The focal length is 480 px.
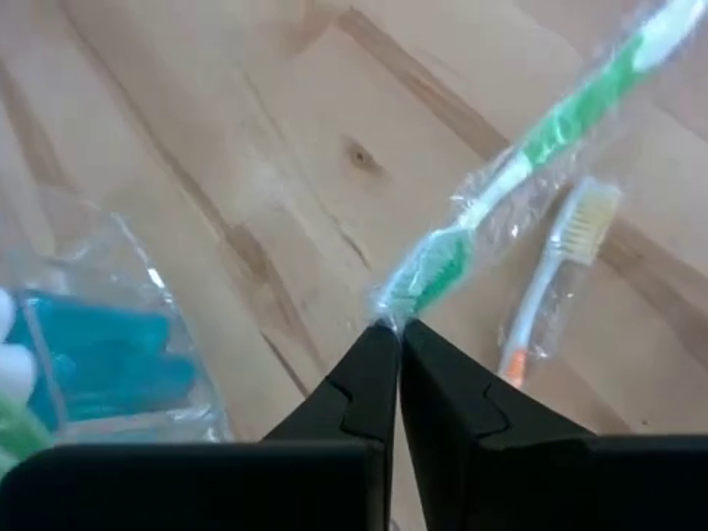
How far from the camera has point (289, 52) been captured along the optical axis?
0.235m

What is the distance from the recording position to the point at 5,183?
0.955 feet

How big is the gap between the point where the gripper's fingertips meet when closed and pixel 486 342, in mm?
88

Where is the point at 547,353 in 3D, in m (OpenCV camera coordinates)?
(0.074, 0.033, 0.182)

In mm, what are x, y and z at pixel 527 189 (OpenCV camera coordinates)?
(69, -30, 189)

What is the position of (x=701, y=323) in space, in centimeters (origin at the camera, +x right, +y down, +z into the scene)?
(12.5, 2.1, 17.0)

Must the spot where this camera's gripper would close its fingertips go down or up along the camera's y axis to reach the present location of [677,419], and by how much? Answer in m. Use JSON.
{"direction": "down", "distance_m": 0.037}

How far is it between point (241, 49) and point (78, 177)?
0.117 metres

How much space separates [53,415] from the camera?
16.5 centimetres

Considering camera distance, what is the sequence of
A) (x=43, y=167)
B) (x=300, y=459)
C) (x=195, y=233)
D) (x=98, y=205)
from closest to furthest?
(x=300, y=459), (x=195, y=233), (x=98, y=205), (x=43, y=167)

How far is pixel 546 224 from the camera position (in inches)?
7.28

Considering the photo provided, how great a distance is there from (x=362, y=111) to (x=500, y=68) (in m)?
0.061

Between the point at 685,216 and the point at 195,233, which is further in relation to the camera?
the point at 195,233

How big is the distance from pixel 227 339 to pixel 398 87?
0.445 ft

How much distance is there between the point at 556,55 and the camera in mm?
191

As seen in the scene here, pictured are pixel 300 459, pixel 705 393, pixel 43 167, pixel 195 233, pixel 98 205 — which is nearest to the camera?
pixel 300 459

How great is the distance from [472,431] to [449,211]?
0.465ft

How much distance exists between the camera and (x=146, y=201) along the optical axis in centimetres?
24.8

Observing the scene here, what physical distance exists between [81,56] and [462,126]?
0.240 metres

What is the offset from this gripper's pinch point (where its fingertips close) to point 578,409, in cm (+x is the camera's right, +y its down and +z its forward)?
(7.2, 3.6, 6.7)

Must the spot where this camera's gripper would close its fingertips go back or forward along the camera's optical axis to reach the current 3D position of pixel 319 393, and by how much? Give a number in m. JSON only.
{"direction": "back", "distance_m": 0.038}

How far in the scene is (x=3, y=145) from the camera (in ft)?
0.981

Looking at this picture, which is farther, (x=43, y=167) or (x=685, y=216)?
(x=43, y=167)

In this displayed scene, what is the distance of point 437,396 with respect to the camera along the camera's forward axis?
7.6 cm

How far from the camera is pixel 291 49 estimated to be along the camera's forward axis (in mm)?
236

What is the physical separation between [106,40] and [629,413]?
33.1cm

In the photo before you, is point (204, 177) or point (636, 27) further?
point (204, 177)
